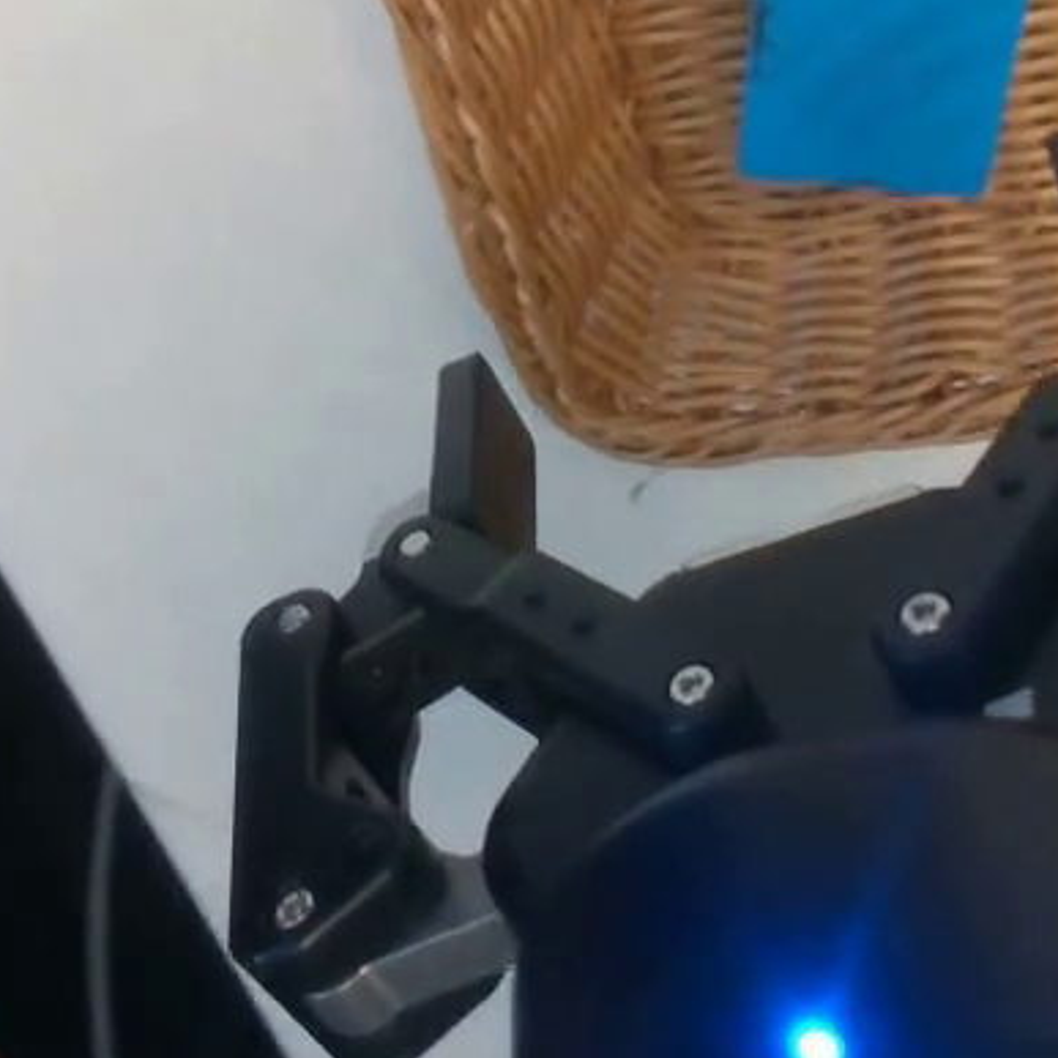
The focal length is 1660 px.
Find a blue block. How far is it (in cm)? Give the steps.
Location: (889, 15)
Endpoints: (751, 8), (1021, 30)
Size in pixels = sqrt((1021 - 751)^2 + (30 - 8)^2) = 271 px
Physical size: about 4.9 cm
Distance = focal length * physical size / size in pixels = 1660 * 4.9 / 271 = 30.0 cm
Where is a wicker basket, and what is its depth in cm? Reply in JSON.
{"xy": [567, 228], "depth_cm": 37.8}
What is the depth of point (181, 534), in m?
0.52
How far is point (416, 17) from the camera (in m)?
0.33
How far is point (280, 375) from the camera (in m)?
0.48
